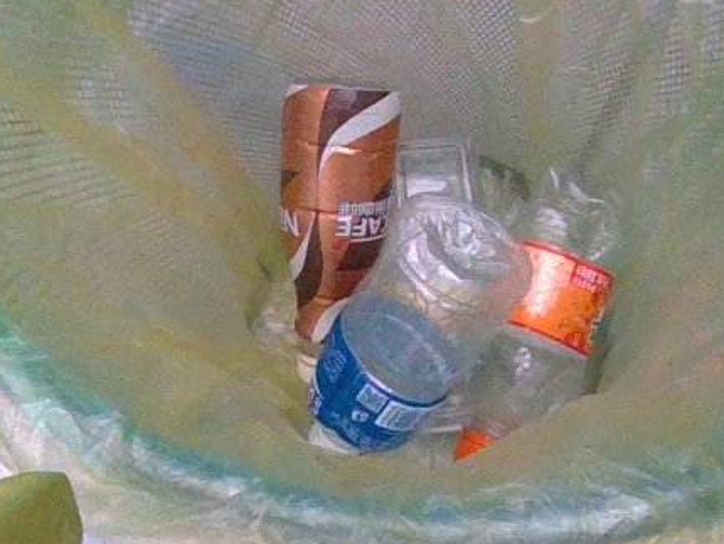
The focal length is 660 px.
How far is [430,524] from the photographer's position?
0.321ft

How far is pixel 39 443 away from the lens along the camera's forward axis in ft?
0.349

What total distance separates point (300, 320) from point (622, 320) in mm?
172

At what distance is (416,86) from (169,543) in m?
0.301

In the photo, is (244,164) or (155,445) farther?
(244,164)

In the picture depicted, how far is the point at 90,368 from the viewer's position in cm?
12.0

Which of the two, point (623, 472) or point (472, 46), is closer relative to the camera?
point (623, 472)

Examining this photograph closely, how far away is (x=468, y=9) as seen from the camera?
1.014 feet

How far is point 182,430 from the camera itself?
4.51 inches

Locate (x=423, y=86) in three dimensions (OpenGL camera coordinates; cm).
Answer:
(3.4, 10.2, -36.1)

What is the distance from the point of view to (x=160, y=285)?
252mm

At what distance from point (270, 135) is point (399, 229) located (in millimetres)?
84

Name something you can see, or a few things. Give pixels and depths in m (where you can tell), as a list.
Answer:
- bin [356, 522]: 0.099 m
- blue-labelled clear bottle [398, 337]
- brown bottle [339, 186]: 0.326 m

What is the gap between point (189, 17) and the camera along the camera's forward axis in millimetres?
262

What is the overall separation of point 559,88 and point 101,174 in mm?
221

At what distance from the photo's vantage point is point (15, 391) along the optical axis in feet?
0.358

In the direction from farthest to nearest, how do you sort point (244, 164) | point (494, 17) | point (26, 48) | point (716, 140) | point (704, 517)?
point (244, 164), point (494, 17), point (716, 140), point (26, 48), point (704, 517)

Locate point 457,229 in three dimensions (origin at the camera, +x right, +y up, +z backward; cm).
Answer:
(4.7, 2.1, -32.3)
